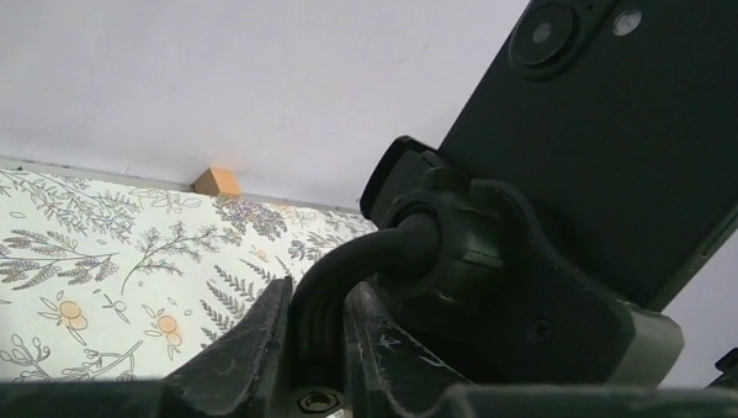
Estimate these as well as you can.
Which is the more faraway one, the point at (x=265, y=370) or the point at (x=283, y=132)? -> point at (x=283, y=132)
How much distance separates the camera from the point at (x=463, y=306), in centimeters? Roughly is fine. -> 12
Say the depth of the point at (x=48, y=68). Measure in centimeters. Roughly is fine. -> 27
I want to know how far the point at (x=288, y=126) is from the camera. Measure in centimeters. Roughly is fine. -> 43
